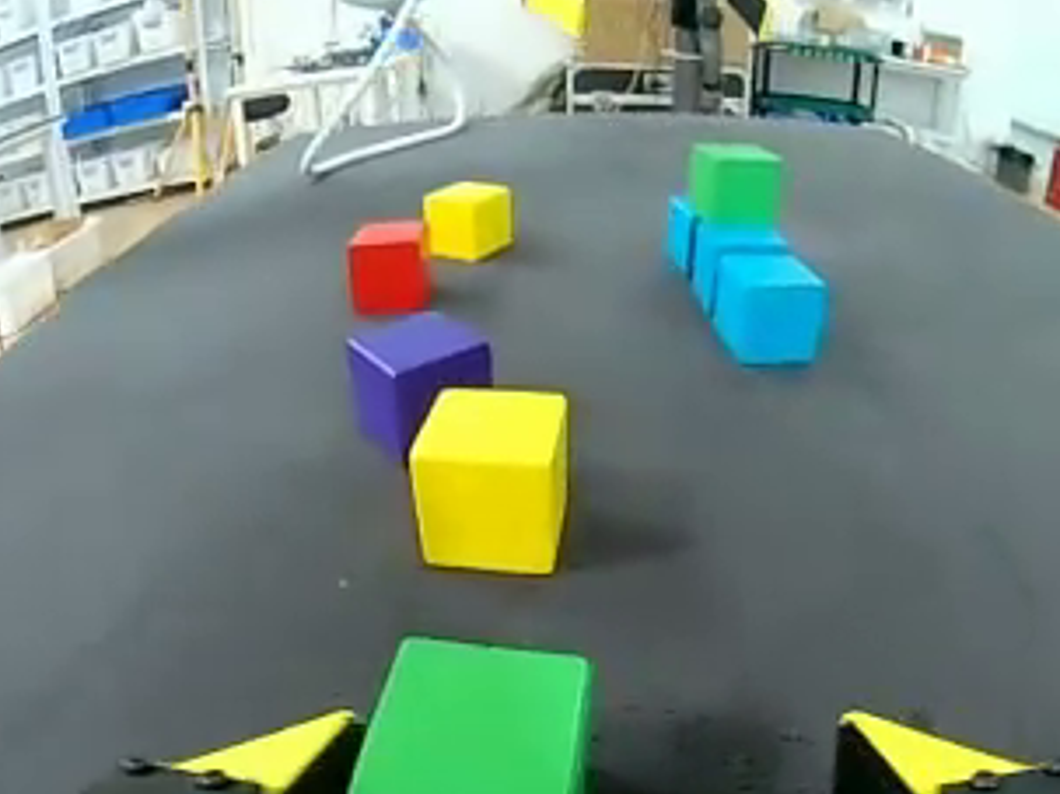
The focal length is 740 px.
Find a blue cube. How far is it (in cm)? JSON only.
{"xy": [771, 299], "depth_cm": 24.0}
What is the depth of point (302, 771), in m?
0.083
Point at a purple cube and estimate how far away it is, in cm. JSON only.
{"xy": [414, 358], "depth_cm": 18.4}
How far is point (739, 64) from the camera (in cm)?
351.7
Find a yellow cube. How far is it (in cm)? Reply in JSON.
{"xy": [491, 445], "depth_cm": 15.1}
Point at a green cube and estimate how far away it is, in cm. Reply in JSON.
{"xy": [470, 767], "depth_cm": 8.9}
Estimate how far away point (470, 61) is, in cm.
369.8
